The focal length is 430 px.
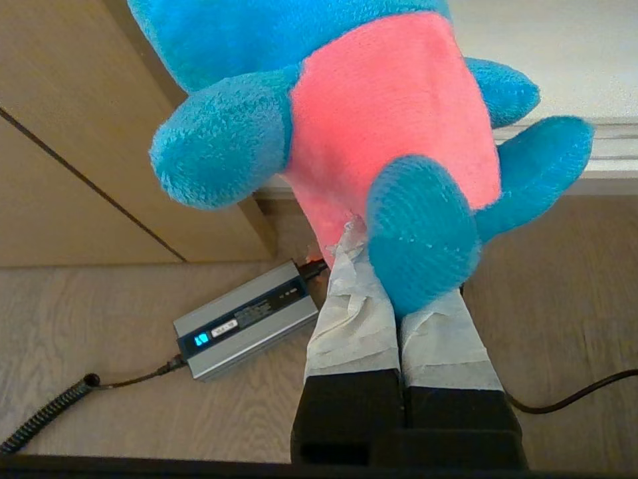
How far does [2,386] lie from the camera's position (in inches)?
29.20

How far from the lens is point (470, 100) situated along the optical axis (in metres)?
0.130

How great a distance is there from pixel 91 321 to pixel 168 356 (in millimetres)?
158

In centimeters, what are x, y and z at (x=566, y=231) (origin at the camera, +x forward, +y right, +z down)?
(70.8, 41.9, -1.4)

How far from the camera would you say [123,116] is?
15.73 inches

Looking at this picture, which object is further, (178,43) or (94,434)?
(94,434)

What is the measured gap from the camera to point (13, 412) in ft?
2.371

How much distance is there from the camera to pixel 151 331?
2.423ft

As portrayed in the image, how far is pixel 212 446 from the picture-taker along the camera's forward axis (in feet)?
2.155

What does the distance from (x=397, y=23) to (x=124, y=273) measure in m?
0.761

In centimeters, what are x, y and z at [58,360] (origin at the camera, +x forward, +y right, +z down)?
(74.4, -43.4, 20.2)

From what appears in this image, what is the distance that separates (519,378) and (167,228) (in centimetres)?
56.2

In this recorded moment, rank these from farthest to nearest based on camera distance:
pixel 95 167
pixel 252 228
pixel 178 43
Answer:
pixel 252 228
pixel 95 167
pixel 178 43

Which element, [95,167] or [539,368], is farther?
[539,368]

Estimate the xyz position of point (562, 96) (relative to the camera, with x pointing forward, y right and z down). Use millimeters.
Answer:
(720, 418, -246)

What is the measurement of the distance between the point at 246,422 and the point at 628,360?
586 mm

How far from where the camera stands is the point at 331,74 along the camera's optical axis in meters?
0.128

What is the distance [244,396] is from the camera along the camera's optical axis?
67.8 cm

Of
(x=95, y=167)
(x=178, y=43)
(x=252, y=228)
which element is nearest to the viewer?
(x=178, y=43)

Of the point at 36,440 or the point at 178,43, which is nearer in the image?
the point at 178,43

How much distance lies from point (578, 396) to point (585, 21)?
2.176 ft

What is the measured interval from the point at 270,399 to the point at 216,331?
13.3 cm

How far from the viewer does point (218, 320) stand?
2.209 feet
